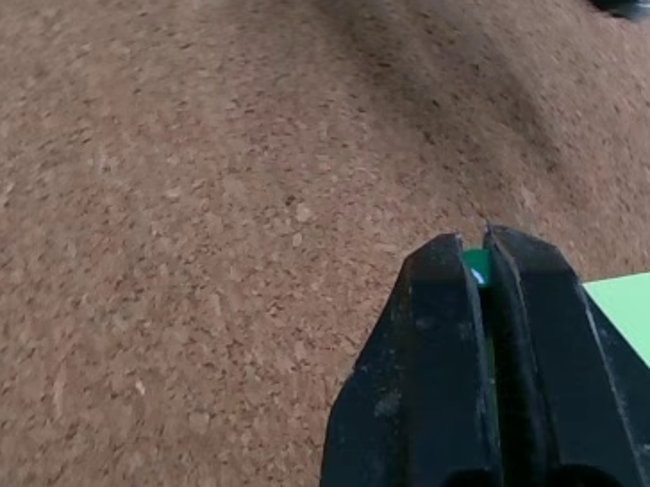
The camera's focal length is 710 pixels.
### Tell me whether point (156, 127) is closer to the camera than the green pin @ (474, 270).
No.

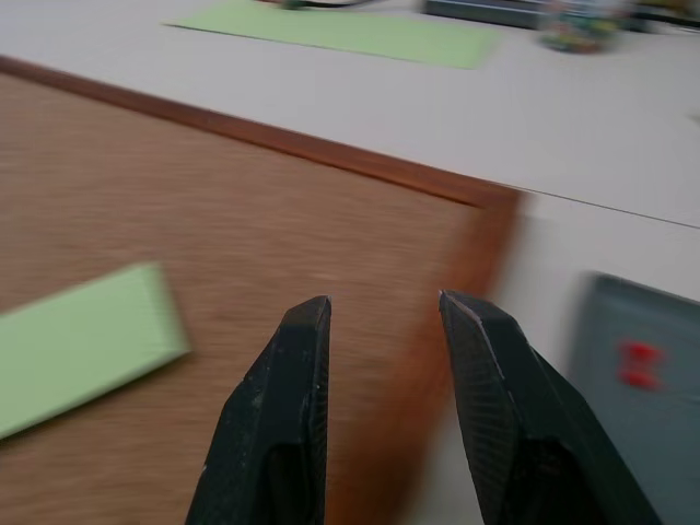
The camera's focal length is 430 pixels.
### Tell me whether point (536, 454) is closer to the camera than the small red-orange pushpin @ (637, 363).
Yes.

